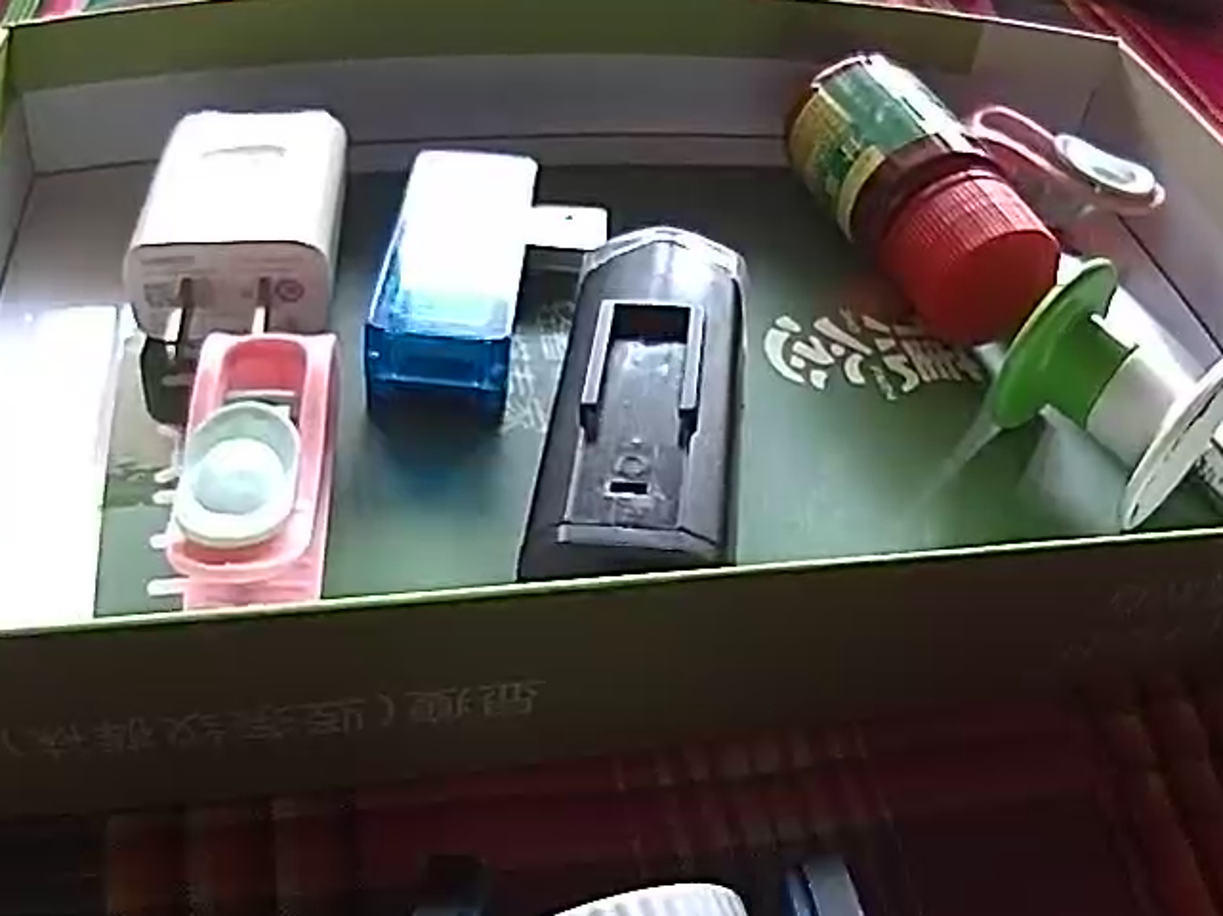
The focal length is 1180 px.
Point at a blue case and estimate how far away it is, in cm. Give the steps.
Position in the image: (451, 308)
Endpoints: (380, 275), (518, 294)
Apparent span = √((518 − 380)² + (294 − 275)²) = 139 px
True span ≈ 2.1 cm
Distance = focal length × true span ÷ apparent span = 1180 × 2.1 ÷ 139 = 17.8 cm
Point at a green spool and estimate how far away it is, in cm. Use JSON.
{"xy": [1109, 384], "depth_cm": 17.0}
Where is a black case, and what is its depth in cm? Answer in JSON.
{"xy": [642, 422], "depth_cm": 14.9}
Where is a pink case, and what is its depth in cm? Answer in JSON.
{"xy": [250, 470], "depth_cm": 13.4}
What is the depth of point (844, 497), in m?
0.177
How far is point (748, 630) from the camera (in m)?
0.125
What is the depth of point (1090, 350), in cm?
17.1
